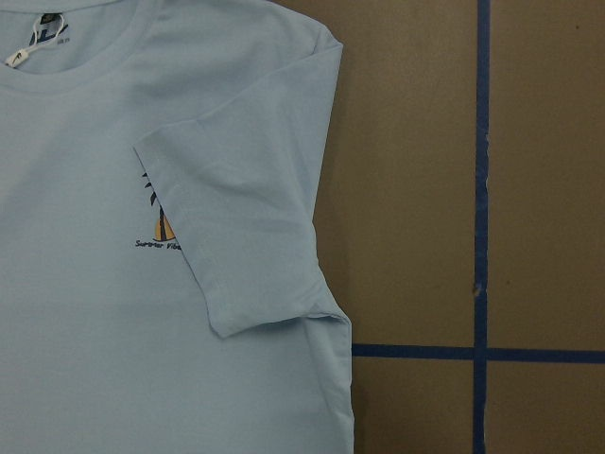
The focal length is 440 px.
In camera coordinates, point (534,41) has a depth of 0.355 meters.
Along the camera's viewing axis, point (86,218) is 0.363 meters out.
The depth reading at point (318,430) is 0.346 meters.
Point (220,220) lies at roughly 0.359 meters from the camera.
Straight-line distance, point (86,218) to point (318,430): 0.256 meters.
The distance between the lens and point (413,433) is 0.343 meters.
